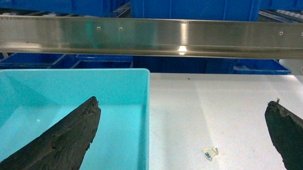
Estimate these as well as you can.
To line the gripper up with the small paper scrap at (x=210, y=153), it should move 7.4cm right and 27.4cm down.
